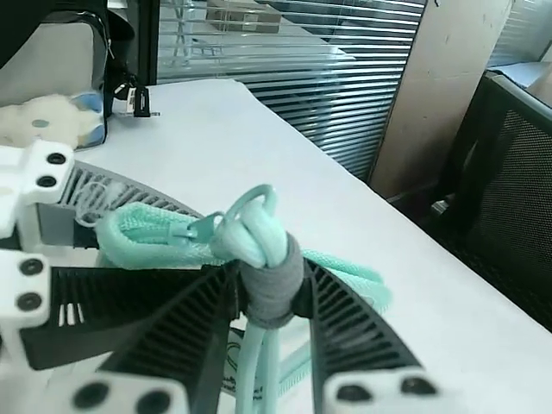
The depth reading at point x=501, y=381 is 39.3 centimetres.
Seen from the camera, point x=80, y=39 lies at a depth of 39.8 centimetres.
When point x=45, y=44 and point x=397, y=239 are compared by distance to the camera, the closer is point x=45, y=44.
